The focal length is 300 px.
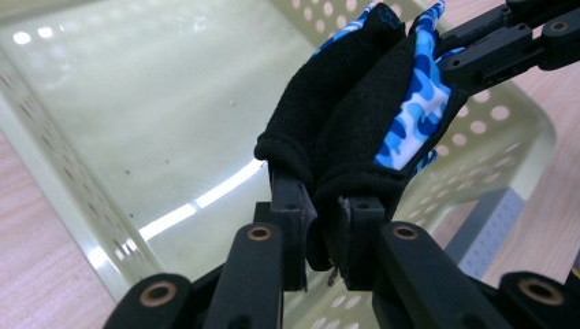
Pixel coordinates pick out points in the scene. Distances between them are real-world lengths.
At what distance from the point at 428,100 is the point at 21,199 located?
19.4 centimetres

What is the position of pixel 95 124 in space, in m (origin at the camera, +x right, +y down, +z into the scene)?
(-0.117, -0.024, 0.177)

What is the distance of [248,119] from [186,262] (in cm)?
10.1

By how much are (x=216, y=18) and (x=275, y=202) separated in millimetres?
213

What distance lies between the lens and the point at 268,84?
0.228 metres

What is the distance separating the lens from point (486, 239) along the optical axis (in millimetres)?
118

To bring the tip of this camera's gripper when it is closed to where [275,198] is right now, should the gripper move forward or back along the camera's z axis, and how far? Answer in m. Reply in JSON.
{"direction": "back", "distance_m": 0.030}

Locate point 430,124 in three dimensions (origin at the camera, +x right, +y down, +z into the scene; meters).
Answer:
(0.046, -0.013, 0.098)

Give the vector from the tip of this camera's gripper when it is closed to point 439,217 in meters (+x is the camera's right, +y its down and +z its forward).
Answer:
(0.072, 0.021, 0.048)

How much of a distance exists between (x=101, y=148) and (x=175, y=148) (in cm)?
4.0

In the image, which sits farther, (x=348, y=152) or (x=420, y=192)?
(x=420, y=192)

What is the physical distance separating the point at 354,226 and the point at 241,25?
0.224 metres

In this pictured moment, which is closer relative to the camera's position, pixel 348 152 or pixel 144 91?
pixel 348 152

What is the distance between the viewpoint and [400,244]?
2.58 inches

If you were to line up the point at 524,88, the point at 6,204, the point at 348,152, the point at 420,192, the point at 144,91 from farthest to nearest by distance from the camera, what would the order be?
1. the point at 524,88
2. the point at 420,192
3. the point at 144,91
4. the point at 6,204
5. the point at 348,152

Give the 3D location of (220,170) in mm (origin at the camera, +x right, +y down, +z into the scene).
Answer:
(-44, 4, 187)

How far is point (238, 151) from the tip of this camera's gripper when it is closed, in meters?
0.095

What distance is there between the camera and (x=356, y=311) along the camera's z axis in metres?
0.122

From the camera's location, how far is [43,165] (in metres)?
0.089

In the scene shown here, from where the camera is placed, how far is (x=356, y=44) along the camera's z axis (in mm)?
116

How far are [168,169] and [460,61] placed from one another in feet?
0.534

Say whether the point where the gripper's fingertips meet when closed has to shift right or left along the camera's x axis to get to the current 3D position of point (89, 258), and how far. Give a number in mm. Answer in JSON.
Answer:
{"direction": "left", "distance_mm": 66}

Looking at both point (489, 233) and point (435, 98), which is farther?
point (489, 233)

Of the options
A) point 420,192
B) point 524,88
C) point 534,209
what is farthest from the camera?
point 524,88

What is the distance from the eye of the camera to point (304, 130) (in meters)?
0.101

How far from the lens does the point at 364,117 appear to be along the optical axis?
91mm

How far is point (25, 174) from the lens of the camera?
0.155 m
